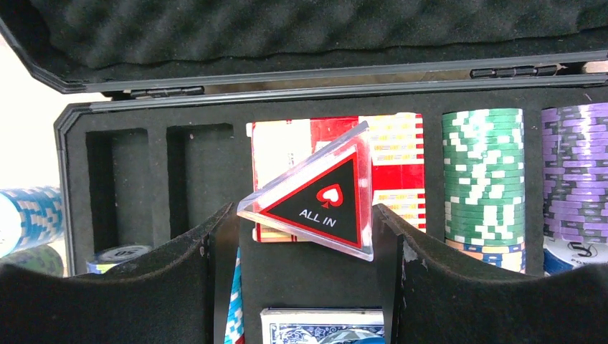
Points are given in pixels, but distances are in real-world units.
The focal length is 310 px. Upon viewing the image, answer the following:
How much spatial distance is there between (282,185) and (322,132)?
35 mm

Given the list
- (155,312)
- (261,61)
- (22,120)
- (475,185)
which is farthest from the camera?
(22,120)

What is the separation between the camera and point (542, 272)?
0.17 m

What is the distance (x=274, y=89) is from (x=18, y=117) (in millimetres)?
219

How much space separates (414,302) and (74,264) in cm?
20.1

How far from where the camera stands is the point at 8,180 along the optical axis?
243mm

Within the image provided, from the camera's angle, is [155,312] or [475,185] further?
[475,185]

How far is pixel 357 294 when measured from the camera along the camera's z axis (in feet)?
0.57

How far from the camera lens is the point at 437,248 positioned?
0.298ft

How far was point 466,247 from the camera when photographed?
157mm

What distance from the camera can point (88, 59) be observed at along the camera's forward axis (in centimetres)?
18.1

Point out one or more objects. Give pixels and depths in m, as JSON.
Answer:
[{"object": "red deck", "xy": [401, 154], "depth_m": 0.160}]

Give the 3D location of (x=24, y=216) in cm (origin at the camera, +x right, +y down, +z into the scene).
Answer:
(-16.3, 2.2, 17.6)

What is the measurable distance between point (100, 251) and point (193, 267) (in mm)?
145

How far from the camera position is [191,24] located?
16.8cm

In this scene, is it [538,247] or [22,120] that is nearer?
[538,247]

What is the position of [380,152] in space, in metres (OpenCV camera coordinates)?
(0.036, -0.013, 0.161)

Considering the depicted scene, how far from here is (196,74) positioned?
175 mm
